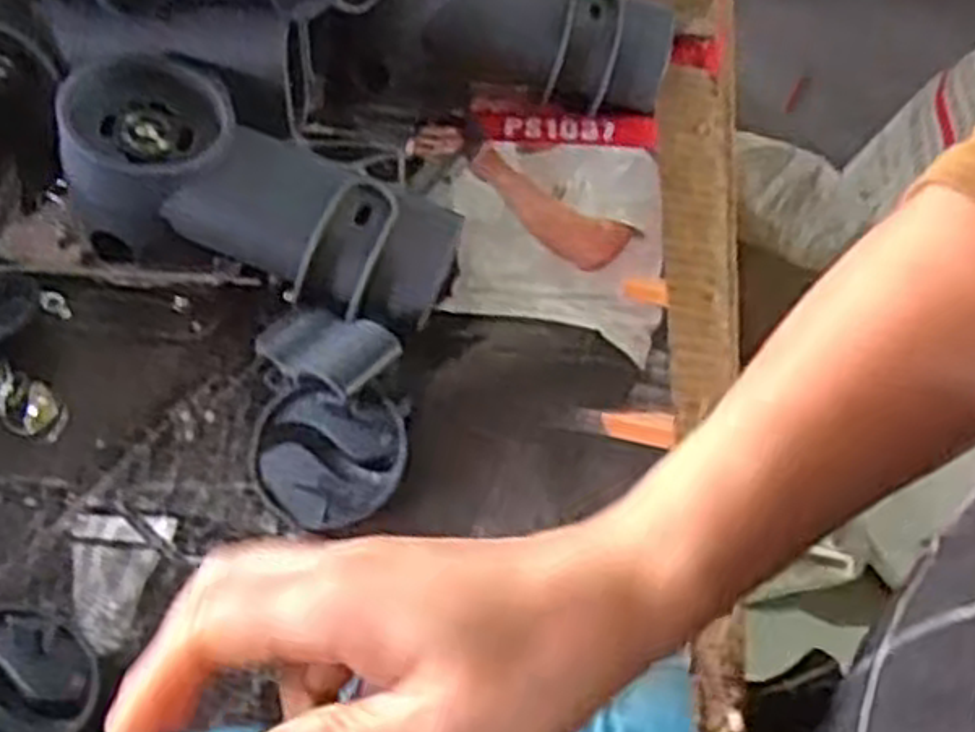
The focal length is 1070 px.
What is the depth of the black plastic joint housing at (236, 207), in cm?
43.1
